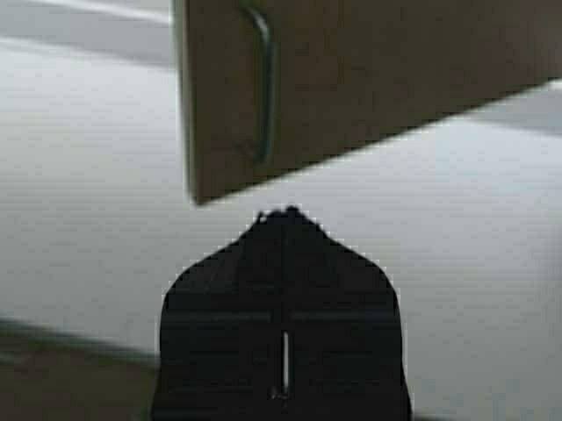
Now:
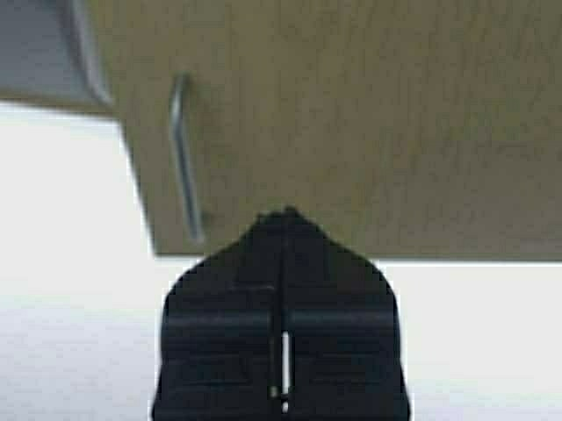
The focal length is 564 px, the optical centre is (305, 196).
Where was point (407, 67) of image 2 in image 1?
out of view
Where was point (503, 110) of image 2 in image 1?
out of view
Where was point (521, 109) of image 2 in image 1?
out of view
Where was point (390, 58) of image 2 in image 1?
out of view
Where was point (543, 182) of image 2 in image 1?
out of view
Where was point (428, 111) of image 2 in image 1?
out of view
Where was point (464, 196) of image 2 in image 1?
out of view
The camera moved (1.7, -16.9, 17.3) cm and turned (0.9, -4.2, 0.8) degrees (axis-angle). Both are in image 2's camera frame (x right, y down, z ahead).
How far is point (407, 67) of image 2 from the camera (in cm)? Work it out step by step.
Same point in image 1: out of view, so can't triangulate
Estimated depth ≈ 26.2 cm
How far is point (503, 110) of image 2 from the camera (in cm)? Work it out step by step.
Same point in image 1: out of view, so can't triangulate
Estimated depth ≈ 27.4 cm
